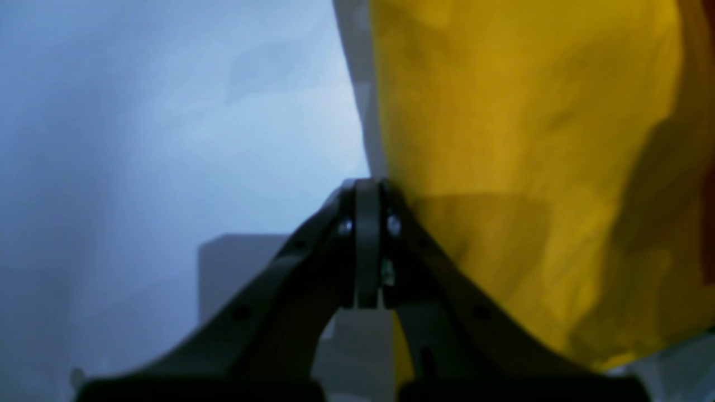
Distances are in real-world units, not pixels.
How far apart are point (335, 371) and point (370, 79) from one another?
123mm

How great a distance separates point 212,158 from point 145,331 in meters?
0.079

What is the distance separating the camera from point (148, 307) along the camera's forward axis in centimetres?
12.5

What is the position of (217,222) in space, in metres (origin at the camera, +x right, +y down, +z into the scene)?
(-0.058, 0.007, 0.120)

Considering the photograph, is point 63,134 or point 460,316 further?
point 63,134

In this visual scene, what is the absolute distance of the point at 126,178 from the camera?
0.381 ft

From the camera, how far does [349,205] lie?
0.100m

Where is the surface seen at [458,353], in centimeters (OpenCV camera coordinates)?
(1.9, 3.0, 6.1)

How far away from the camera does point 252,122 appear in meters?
0.113

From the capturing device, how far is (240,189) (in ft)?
0.386

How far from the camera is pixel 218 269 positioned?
0.122m

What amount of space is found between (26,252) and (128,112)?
0.232 ft

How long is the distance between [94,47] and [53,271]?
8.9 cm

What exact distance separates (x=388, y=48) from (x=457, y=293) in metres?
0.087

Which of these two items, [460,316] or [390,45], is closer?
[460,316]

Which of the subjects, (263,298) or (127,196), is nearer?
(263,298)

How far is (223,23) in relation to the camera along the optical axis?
10.7 centimetres

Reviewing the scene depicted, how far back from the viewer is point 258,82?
11.1 centimetres

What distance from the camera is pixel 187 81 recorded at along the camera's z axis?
0.363ft

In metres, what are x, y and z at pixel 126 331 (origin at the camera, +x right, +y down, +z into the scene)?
(-0.100, 0.054, 0.126)

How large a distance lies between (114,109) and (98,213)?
0.135 ft
